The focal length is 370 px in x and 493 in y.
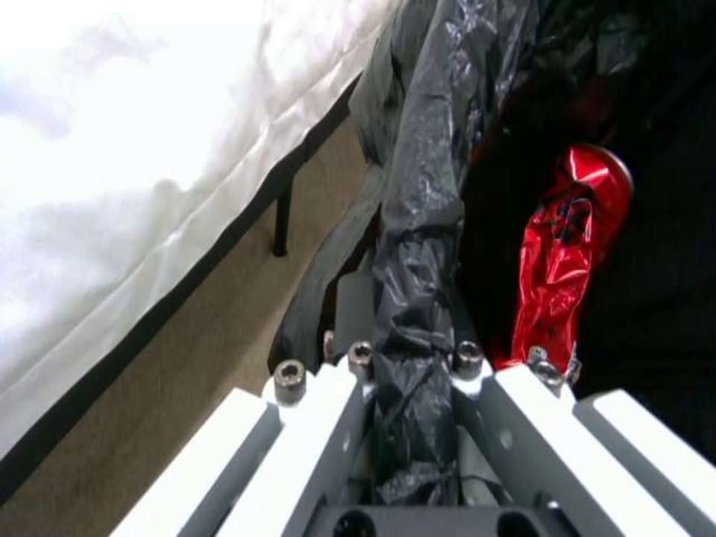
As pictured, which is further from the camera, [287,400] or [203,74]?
[203,74]

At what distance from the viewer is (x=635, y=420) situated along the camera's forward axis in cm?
7.0

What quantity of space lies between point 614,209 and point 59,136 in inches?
11.50

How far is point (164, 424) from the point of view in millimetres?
537

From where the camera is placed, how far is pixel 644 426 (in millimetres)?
68

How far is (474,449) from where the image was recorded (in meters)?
0.089

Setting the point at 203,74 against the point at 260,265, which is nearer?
the point at 203,74

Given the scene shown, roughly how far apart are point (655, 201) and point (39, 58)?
1.003 ft

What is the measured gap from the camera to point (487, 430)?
85mm

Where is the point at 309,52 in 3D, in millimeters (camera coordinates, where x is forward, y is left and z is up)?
(332, 42, 147)

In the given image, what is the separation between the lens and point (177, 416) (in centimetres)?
54.6

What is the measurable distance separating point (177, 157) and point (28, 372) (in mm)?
122

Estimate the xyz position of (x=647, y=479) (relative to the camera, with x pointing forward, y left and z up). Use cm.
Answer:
(6.3, -5.1, -2.8)

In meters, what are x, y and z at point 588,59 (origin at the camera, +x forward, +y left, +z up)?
(0.178, -0.114, 0.077)

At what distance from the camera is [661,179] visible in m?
0.195

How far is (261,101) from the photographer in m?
0.294

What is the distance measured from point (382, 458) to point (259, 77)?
0.841 ft

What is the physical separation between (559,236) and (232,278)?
0.574m

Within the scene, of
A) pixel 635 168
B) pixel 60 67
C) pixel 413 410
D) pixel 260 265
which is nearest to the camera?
pixel 413 410

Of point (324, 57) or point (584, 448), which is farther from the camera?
point (324, 57)

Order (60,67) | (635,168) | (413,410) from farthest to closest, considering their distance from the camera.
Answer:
(635,168) → (60,67) → (413,410)

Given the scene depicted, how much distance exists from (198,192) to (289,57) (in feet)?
0.388

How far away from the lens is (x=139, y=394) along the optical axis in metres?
0.544
